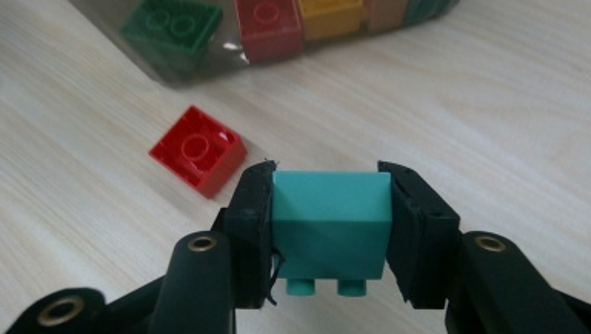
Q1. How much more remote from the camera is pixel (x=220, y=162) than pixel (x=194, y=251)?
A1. 3.4 inches

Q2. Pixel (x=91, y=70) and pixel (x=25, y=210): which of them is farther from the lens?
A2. pixel (x=91, y=70)

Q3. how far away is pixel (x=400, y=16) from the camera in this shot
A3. 7.3 inches

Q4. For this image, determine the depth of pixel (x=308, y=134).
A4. 7.0 inches

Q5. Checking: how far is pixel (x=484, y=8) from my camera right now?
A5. 7.9 inches

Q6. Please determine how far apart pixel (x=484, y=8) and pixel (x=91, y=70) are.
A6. 9.5 inches

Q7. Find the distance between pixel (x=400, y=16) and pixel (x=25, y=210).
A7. 8.9 inches

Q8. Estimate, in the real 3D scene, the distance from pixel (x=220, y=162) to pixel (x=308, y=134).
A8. 2.0 inches

